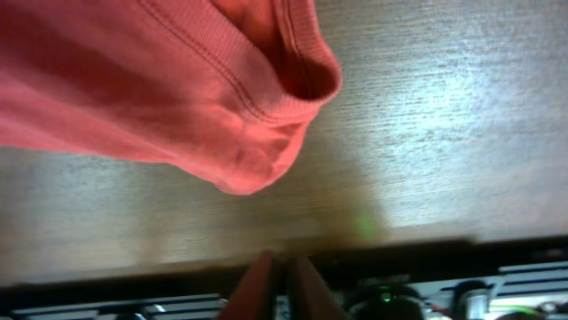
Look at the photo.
[request] How far across, left or right, is the shirt at column 133, row 80 from the jaws?
[reply] left: 7.4 centimetres
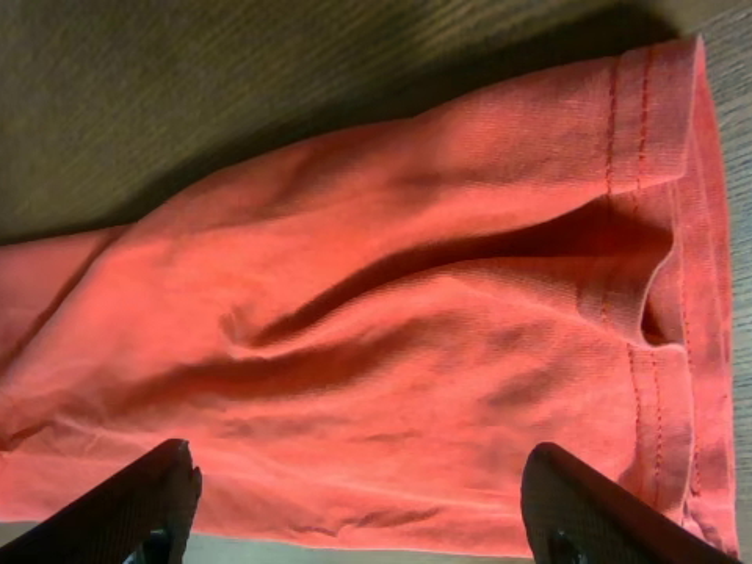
[request] How far across, left or right, is the shirt at column 379, row 314 from the jaws?
[reply] right: 0.7 centimetres
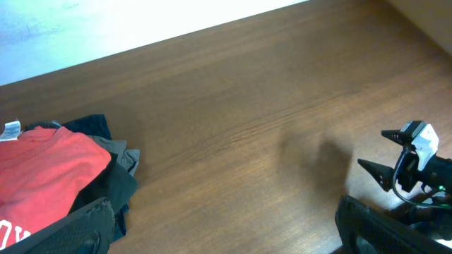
[request] How far across, left or right, is the shirt at column 42, row 176 from the jaws?
[reply] left: 30.6 centimetres
